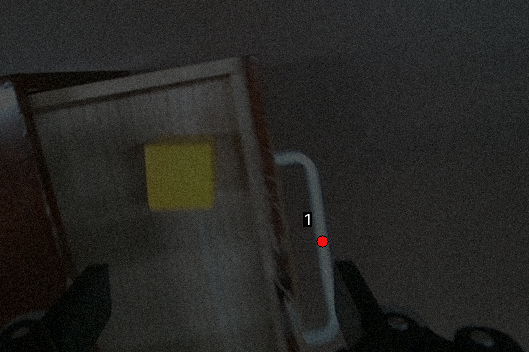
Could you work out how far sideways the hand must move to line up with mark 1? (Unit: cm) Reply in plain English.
Measured left/right from the fingertips, mark 1 sits 10.2 cm right.
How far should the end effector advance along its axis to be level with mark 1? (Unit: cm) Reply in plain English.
Moving straight along its axis, the tool tip reaches the level of mark 1 after 28.4 cm.
